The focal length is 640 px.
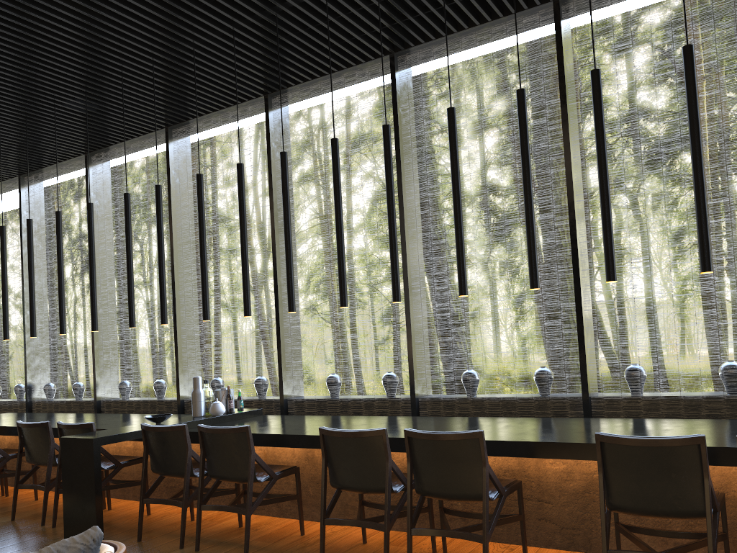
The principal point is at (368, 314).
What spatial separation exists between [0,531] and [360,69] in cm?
506

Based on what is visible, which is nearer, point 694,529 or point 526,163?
point 694,529

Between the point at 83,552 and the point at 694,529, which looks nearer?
the point at 83,552

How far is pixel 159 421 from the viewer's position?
16.7 feet

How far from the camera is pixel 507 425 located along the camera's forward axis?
14.0ft

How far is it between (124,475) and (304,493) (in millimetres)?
2084

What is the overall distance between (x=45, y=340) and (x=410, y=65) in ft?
20.2

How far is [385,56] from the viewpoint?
5.86 m

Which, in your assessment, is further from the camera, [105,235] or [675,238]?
[675,238]

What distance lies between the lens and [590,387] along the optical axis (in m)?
4.98

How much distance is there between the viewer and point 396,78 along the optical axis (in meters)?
5.84

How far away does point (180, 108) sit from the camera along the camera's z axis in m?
6.83

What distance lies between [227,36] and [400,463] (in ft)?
12.5

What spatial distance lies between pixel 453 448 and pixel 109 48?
455 cm

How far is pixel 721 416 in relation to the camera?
4.50 m

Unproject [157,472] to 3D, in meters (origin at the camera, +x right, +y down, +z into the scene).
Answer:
(-1.52, 1.15, 4.61)

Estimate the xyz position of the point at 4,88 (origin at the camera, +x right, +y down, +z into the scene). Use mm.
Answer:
(-3515, -2176, 6155)

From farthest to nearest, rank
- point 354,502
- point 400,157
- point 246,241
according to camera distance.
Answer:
point 400,157, point 246,241, point 354,502

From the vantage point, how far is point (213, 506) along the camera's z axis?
4.24m

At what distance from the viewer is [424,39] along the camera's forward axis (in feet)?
18.5

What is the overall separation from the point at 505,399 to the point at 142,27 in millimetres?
4251

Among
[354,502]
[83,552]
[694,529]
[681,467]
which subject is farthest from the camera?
[354,502]

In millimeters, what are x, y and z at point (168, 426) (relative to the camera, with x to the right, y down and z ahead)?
(-1386, 777, 4406)
